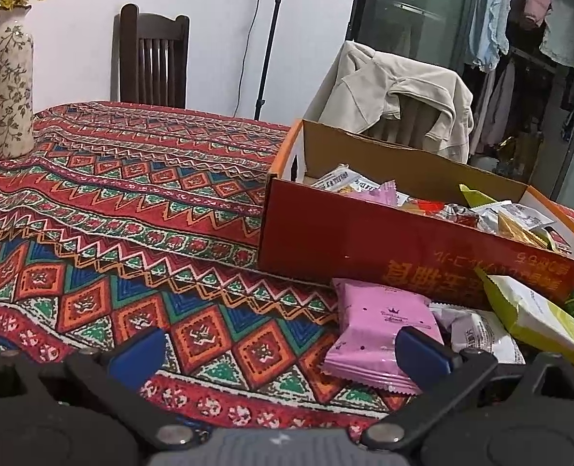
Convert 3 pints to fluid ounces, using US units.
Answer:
48 US fluid ounces
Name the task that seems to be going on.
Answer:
Sorting or packing small packets with a box
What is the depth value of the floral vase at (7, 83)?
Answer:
30.3 cm
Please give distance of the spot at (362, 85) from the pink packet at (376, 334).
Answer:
109.3 cm
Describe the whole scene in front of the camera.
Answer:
A table covered with a colorful geometric-patterned cloth holds an open reddish-brown box with assorted small packets inside and a few more lying in front of it. Gripper fingers with blue pads reach in from the bottom of the view. Behind the table are a dark wooden chair, a light-colored garment draped over something, and hanging clothes.
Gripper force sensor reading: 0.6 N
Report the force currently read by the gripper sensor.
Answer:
The gripper force sensor reads 0.6 N.
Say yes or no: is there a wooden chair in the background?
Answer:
Yes, a dark wooden chair stands behind the table.
